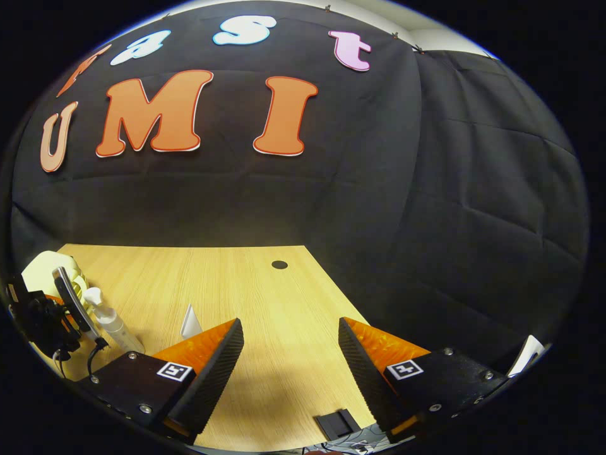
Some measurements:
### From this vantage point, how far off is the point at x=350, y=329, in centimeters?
12.1 centimeters

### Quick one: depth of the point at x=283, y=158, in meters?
0.598 meters

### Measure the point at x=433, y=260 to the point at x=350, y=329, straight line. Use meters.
0.663 meters

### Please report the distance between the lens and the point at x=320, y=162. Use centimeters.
64.9 centimeters

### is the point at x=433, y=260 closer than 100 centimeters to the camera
yes

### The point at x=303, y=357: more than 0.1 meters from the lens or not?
yes

